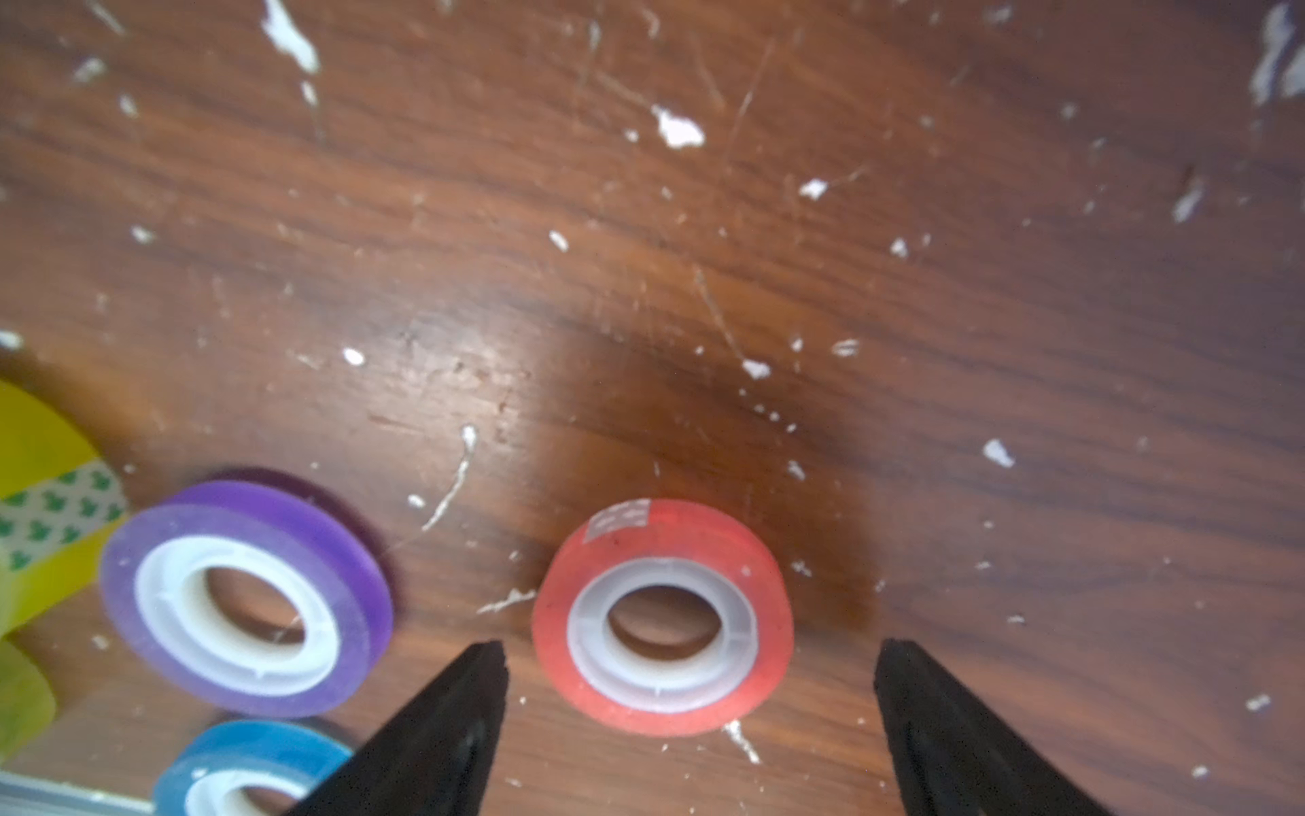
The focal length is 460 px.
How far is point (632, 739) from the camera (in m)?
0.118
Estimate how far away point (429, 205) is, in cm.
7.9
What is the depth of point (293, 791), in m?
0.117
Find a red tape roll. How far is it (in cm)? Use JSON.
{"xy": [663, 542], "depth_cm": 9.0}
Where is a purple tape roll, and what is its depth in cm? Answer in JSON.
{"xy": [238, 525], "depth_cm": 9.0}
